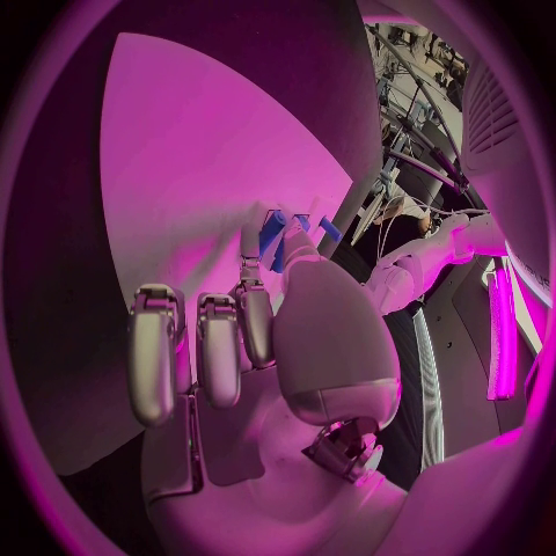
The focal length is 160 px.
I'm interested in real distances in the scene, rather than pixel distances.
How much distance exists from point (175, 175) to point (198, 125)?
0.99 inches

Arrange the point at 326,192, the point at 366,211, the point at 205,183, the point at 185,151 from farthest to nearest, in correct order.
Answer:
the point at 366,211 > the point at 326,192 > the point at 205,183 > the point at 185,151

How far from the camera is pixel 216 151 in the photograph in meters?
0.078

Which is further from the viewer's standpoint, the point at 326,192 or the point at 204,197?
the point at 326,192

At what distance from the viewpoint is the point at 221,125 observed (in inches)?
2.78

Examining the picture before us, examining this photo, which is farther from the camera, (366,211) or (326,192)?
(366,211)

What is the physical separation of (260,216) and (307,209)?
102 mm

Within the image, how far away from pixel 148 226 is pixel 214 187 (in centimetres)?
4.7

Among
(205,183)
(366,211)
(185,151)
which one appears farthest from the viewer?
(366,211)

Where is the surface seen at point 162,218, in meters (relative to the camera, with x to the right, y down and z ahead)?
(-0.067, -0.028, 0.077)

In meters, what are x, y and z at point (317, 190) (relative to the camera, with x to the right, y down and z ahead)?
(0.062, -0.097, 0.200)

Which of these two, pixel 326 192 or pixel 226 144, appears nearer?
pixel 226 144

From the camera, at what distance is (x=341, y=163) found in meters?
0.208

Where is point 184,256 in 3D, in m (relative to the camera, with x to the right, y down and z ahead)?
(-0.067, -0.013, 0.106)

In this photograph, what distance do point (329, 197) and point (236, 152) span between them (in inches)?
7.95

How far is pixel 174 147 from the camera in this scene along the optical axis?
6.0 centimetres

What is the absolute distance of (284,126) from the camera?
0.328 ft

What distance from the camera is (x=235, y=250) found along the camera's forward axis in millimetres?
149

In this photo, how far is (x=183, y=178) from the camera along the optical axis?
2.92 inches

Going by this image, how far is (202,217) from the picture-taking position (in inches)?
3.90

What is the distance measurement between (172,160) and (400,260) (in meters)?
0.442

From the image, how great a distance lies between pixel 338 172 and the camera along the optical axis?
8.48 inches

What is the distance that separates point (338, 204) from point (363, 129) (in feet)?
0.451
